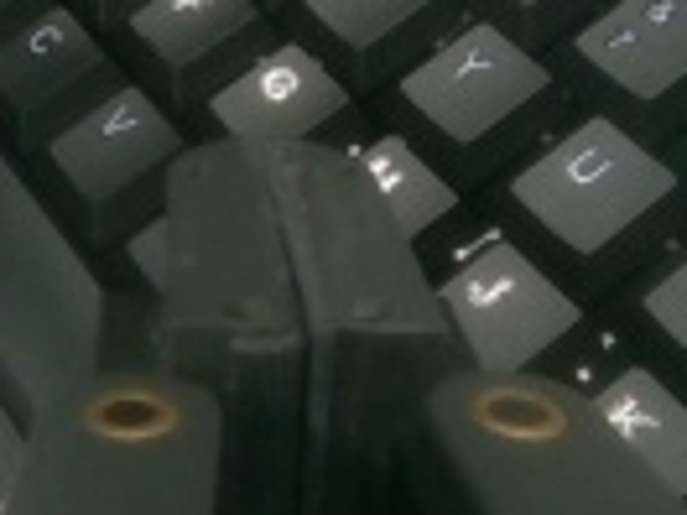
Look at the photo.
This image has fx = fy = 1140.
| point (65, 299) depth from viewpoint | 13 cm |
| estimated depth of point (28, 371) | 12 cm |
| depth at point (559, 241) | 13 cm |
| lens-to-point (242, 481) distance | 8 cm |
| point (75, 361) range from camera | 11 cm |
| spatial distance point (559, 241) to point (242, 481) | 6 cm |
